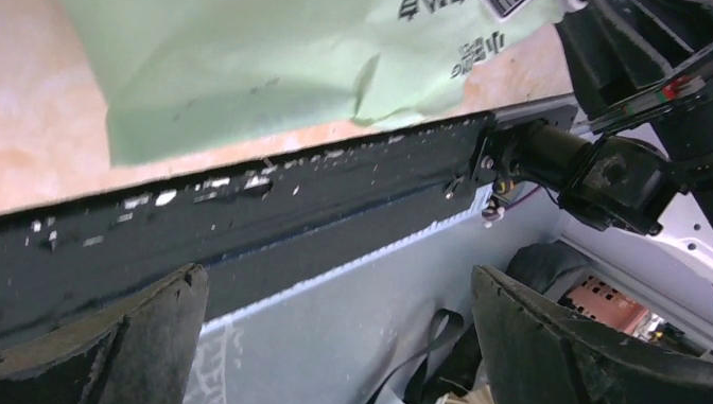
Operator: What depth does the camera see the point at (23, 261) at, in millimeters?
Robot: roughly 218 mm
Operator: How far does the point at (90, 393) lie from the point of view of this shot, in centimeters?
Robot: roughly 8 cm
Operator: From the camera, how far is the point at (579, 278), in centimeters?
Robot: roughly 80 cm
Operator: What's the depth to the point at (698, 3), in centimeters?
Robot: roughly 28 cm
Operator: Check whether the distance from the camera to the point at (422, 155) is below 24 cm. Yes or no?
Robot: no
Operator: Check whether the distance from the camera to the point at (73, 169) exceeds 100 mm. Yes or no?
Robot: yes
